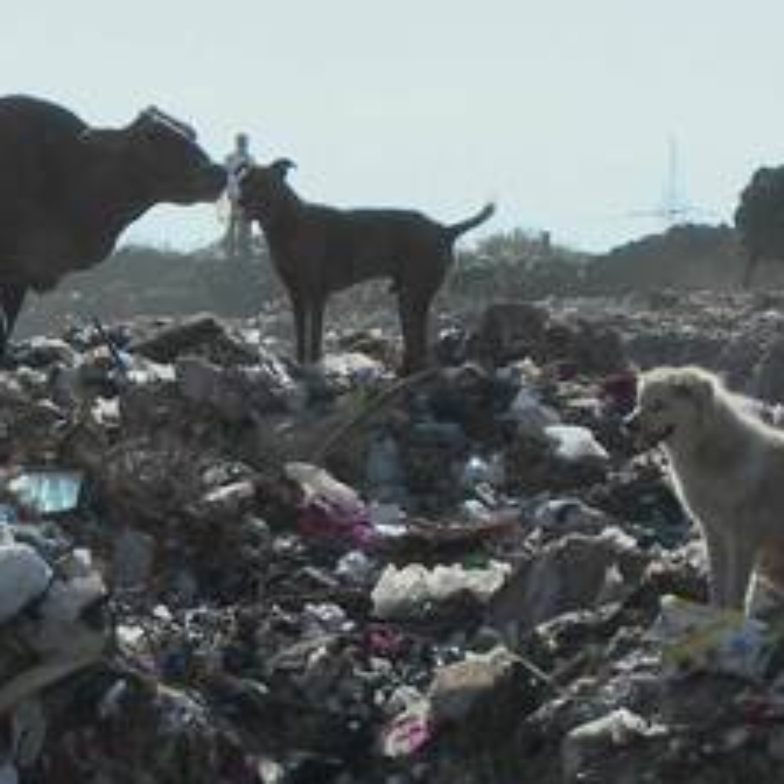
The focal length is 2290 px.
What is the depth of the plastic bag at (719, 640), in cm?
586.7
